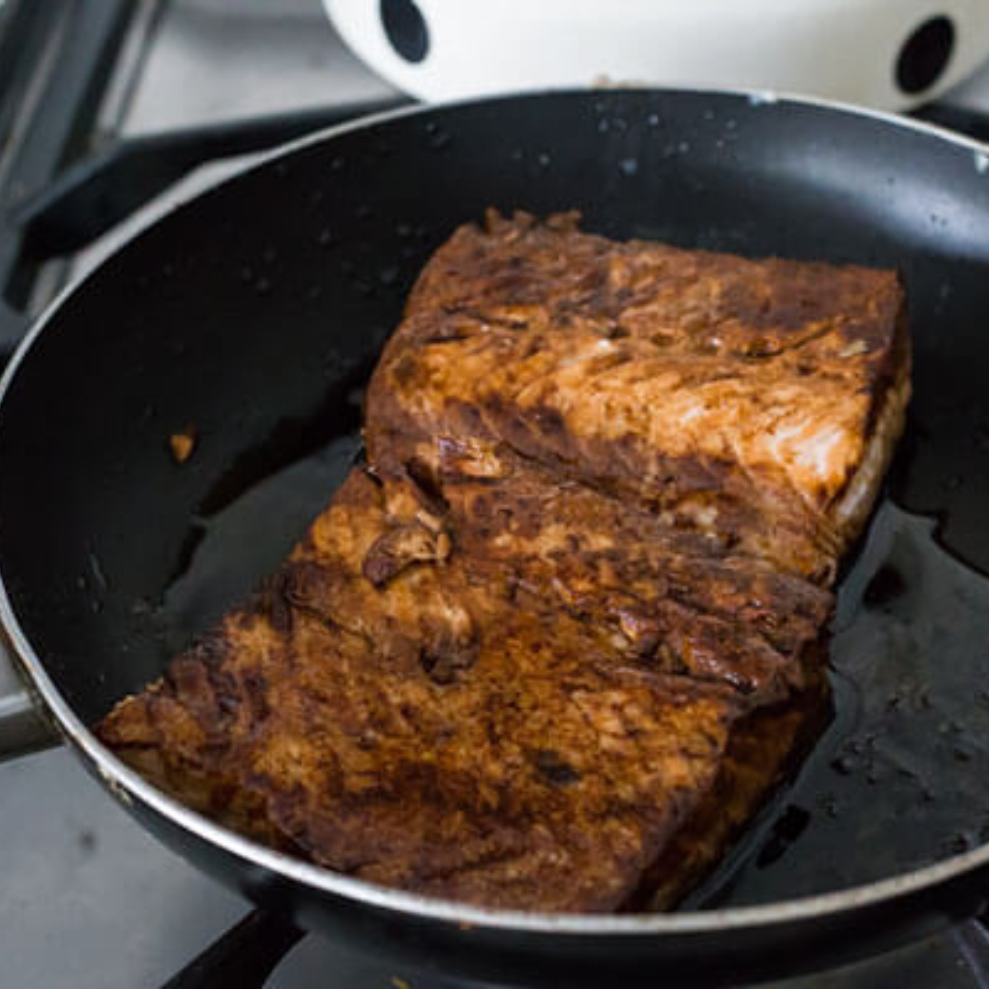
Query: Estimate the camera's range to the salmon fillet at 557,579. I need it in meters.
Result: Approximately 0.402 m.
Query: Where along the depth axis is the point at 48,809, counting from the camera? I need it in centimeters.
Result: Somewhere near 41.8 cm.
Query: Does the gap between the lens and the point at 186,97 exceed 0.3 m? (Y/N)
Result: Y.
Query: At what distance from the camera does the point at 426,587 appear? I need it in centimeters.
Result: It's 40.1 cm away.
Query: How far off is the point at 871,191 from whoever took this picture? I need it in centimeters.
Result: 50.2 cm or so.
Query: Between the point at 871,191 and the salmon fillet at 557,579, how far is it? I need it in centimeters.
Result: About 15.1 cm apart.
